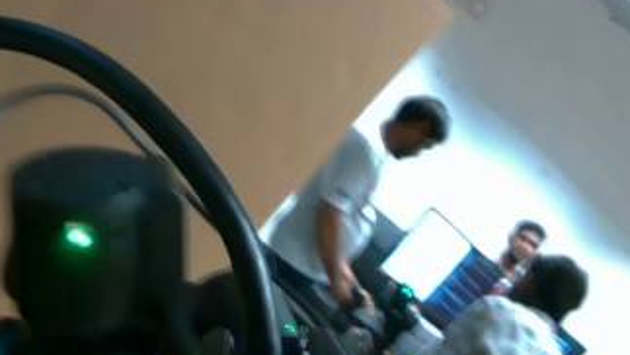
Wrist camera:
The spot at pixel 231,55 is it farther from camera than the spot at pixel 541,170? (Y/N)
N

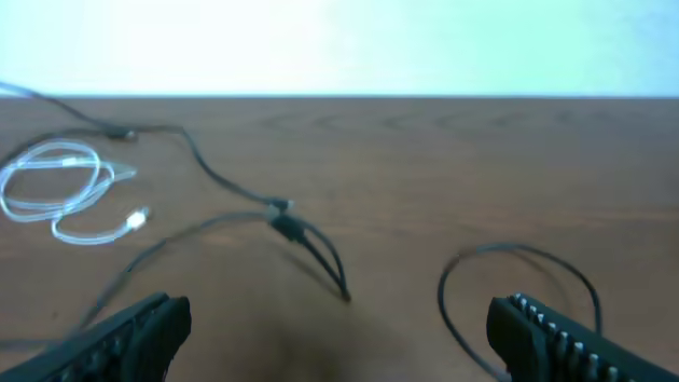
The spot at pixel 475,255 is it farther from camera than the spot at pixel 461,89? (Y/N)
N

